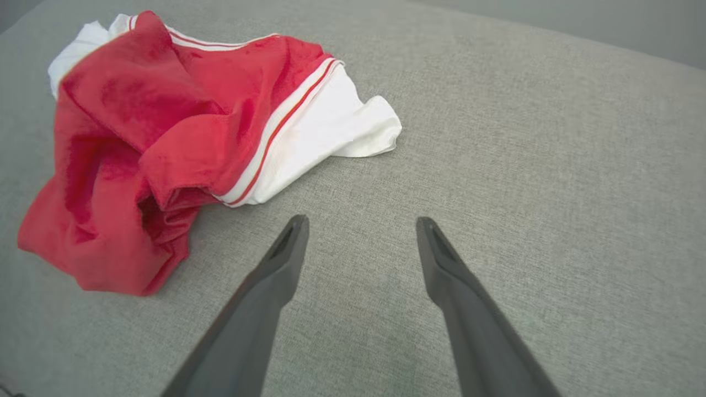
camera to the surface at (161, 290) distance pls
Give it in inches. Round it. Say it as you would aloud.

Seven inches

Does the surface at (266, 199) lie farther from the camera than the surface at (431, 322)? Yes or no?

Yes

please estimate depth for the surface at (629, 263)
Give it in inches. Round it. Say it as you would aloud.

Seven inches

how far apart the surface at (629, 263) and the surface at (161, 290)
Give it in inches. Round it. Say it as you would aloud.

Twelve inches

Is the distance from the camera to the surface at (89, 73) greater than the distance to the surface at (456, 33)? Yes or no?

No

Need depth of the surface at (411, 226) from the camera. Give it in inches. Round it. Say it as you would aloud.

Seven inches

